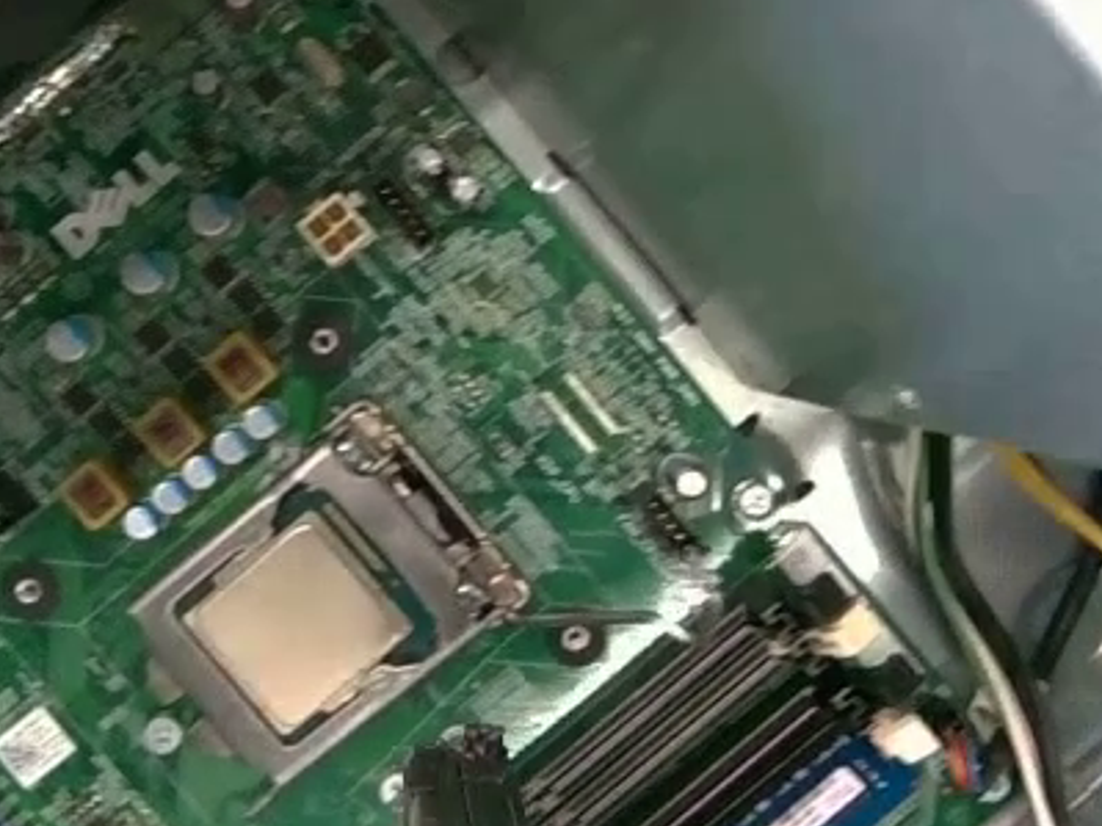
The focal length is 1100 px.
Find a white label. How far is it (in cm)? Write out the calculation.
Position in the image: (34, 747)
Endpoints: (6, 769), (60, 726)
Size in the image = √((60 - 6)² + (769 - 726)²) = 69 px
Real size ≈ 1.4 cm
Depth = focal length × real size / size in the image = 1100 × 1.4 / 69 = 22.3 cm
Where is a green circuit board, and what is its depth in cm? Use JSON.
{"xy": [236, 227], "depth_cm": 21.0}
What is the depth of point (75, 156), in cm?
21.1
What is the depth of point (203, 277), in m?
0.211
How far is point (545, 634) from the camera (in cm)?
21.3
